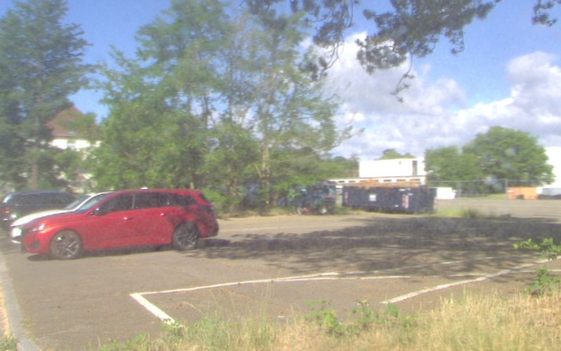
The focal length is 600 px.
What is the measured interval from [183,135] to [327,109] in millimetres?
6760

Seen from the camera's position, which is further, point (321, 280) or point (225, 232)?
point (225, 232)

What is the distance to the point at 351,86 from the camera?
30.6 metres

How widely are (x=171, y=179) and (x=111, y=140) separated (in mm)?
4211

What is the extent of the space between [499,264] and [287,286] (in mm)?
4190

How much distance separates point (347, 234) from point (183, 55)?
507 inches

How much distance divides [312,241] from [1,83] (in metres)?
75.1

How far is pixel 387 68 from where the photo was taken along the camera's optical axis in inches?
529

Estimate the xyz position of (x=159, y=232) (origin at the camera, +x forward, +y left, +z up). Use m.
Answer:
(13.71, 2.81, -1.26)

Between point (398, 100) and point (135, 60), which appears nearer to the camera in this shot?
point (398, 100)

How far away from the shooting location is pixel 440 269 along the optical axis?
1036 centimetres

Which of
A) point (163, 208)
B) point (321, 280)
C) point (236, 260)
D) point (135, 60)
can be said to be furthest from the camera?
point (135, 60)

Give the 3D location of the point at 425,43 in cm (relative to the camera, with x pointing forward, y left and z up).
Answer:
(1207, -288, 253)

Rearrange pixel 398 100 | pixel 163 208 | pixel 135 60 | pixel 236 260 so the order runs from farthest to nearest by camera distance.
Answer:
pixel 135 60, pixel 163 208, pixel 398 100, pixel 236 260

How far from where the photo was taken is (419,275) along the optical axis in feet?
32.2

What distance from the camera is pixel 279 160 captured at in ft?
84.8

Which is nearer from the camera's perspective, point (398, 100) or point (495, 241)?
point (398, 100)

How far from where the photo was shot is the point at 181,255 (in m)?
12.9

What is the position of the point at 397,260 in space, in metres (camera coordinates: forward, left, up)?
(11.49, -2.22, -1.56)

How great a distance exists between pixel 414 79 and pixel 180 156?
16.1 meters

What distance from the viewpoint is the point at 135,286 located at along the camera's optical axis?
9.08 meters

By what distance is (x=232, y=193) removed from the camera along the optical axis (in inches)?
1120

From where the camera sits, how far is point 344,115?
30.7 meters
